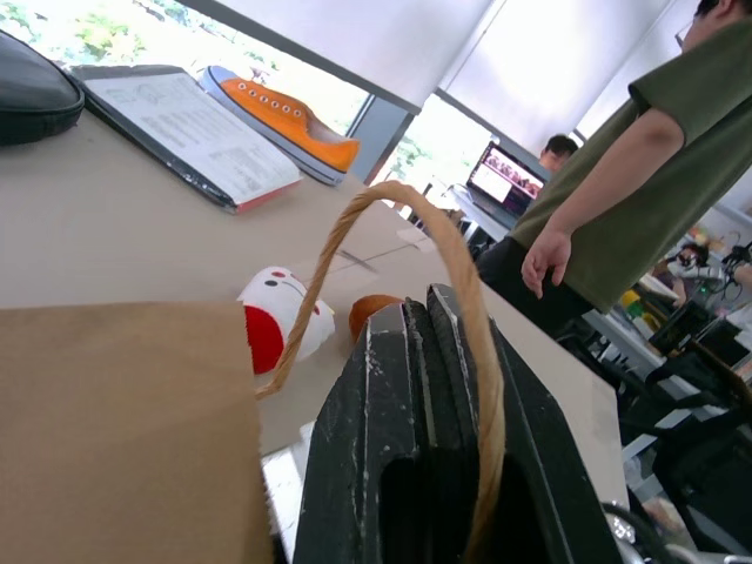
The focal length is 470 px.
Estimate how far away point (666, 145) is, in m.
0.833
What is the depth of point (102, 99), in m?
0.463
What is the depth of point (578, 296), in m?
0.966
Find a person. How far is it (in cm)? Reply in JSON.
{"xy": [636, 176], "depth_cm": 85.1}
